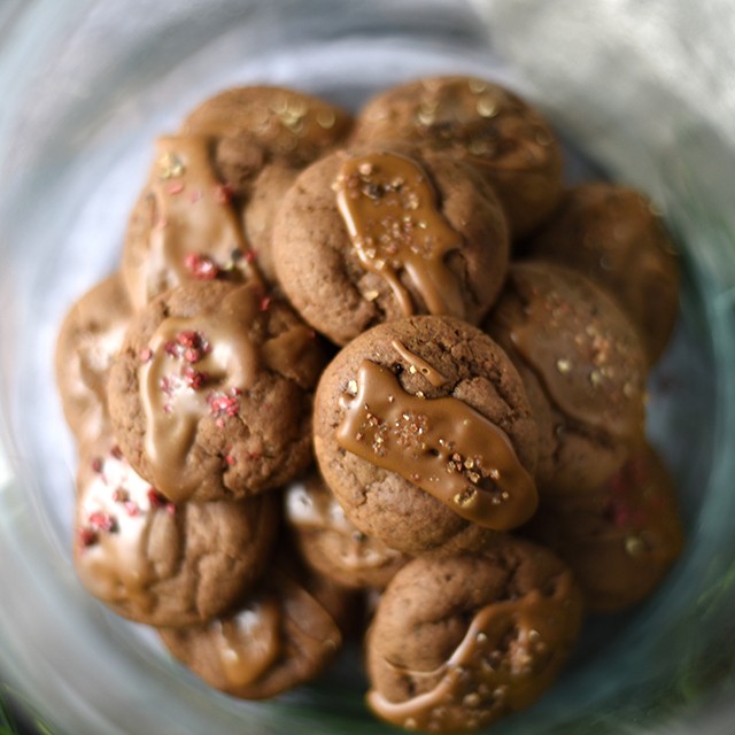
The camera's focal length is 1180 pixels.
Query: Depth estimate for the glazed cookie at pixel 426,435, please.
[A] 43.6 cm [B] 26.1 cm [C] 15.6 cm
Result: B
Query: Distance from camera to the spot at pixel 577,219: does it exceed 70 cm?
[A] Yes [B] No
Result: B
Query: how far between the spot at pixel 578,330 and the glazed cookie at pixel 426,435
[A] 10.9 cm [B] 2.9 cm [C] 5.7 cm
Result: C
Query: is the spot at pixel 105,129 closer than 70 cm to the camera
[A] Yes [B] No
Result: A
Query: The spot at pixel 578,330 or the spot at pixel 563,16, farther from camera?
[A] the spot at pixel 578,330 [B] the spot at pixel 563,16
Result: B
